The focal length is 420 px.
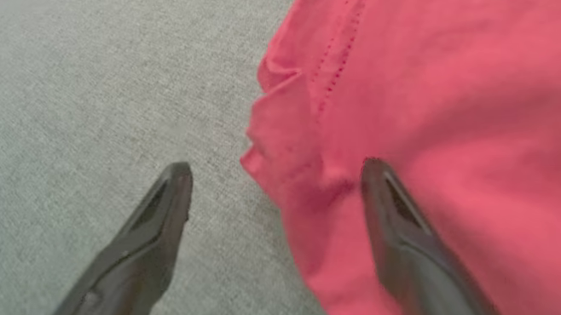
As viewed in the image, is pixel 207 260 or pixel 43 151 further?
pixel 43 151

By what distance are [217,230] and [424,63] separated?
80 millimetres

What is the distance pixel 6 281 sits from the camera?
0.166m

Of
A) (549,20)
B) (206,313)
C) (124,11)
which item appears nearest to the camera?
(549,20)

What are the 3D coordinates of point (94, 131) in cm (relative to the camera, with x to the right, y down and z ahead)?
(-8.4, -1.2, 18.8)

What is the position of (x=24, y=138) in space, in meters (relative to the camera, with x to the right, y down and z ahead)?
(-0.131, -0.010, 0.210)

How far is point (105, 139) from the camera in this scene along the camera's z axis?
18.2 cm

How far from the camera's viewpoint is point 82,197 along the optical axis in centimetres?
16.9

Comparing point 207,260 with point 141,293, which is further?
point 207,260

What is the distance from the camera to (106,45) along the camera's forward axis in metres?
0.224

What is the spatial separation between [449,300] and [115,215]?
0.125 metres

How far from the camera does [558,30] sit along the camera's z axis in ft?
0.290

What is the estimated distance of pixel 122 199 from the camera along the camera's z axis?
0.159 m

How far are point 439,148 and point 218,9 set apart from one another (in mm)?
142

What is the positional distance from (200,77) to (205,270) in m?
0.084

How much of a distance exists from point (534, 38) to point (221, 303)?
10.4cm

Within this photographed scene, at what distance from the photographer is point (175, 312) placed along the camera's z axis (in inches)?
5.03

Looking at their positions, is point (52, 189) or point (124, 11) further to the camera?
point (124, 11)

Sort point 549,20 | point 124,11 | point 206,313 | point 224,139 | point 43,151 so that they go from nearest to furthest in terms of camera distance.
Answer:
point 549,20 < point 206,313 < point 224,139 < point 43,151 < point 124,11

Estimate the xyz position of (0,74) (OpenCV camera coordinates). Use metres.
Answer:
(-0.180, -0.053, 0.262)

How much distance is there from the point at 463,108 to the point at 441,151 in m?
0.011

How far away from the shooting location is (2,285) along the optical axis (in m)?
0.166

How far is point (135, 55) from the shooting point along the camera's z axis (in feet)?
0.679
